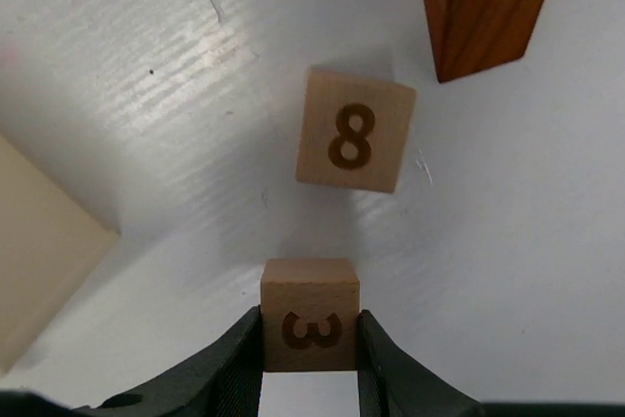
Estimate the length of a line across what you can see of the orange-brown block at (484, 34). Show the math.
Physical size ≈ 3.1 cm
Endpoints: (430, 34), (531, 34)
Size in the image = 531 - 430 = 101 px
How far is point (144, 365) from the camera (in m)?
0.19
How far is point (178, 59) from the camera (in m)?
0.14
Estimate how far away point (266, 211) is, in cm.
16.1
